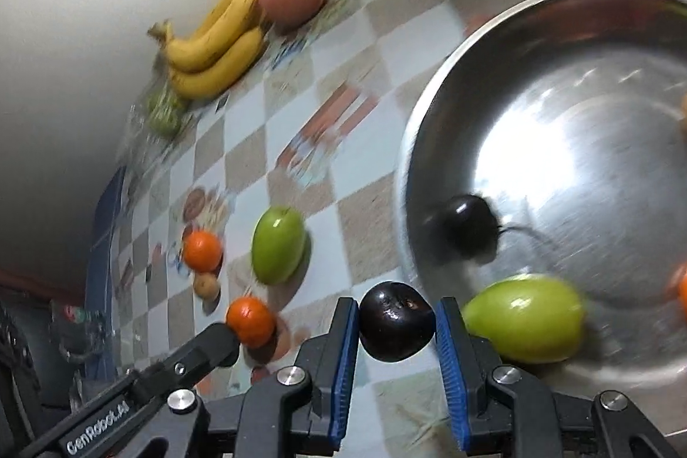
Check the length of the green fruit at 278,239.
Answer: about 5.2 centimeters
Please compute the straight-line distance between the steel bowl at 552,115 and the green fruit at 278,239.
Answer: about 18.5 centimeters
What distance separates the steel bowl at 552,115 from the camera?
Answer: about 18.3 centimeters
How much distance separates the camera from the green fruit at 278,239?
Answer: about 22.7 centimeters
